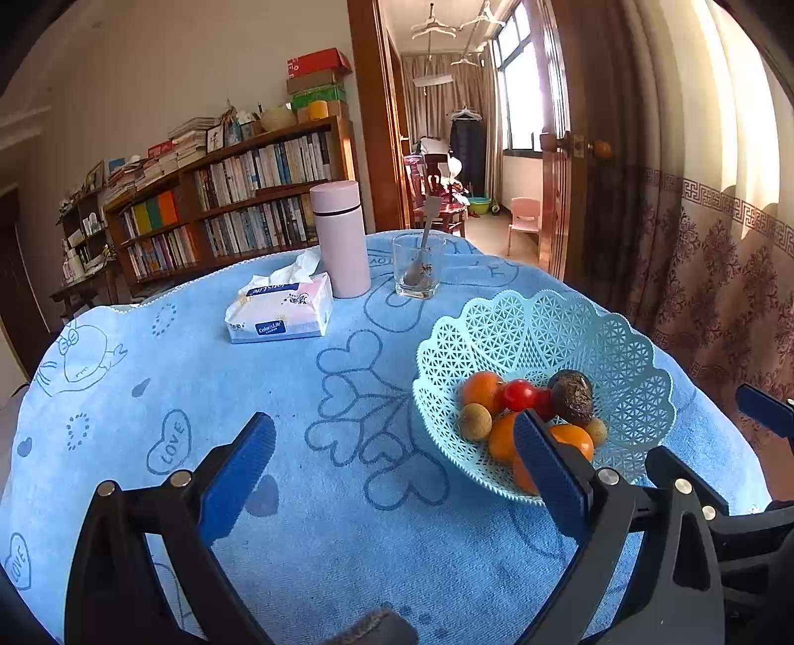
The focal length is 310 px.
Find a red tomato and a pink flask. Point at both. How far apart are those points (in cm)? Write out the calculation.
Red tomato: at (519, 395), depth ≈ 20.3 cm
Pink flask: at (337, 200), depth ≈ 34.5 cm
Offset in the image plane ≈ 25.8 cm
Depth offset = 34.5 − 20.3 = 14.2 cm
Total distance = √(offset in the image plane² + depth offset²) = √(25.8² + 14.2²) = 29.4 cm
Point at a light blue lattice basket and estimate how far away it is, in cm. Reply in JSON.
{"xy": [514, 337], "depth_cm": 28.5}
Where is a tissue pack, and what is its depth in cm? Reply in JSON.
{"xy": [296, 310], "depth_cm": 33.2}
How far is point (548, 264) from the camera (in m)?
1.427
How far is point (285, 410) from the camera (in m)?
0.263
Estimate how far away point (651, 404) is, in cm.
17.0
